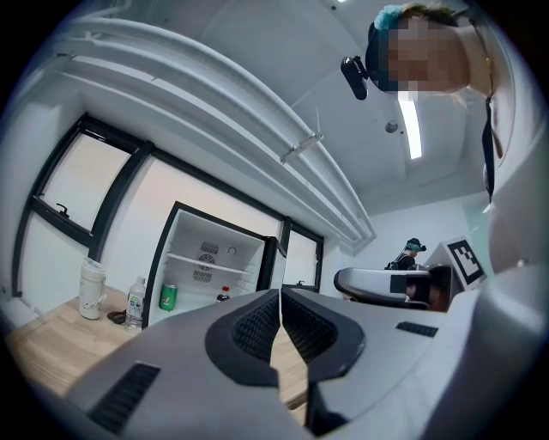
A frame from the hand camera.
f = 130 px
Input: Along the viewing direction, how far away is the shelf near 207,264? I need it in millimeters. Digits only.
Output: 469
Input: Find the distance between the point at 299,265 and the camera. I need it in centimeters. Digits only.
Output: 174
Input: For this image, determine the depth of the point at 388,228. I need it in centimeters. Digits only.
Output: 214
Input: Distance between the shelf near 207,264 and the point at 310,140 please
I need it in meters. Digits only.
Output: 1.00
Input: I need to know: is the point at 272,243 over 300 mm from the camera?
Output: yes
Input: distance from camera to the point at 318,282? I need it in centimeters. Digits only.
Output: 189
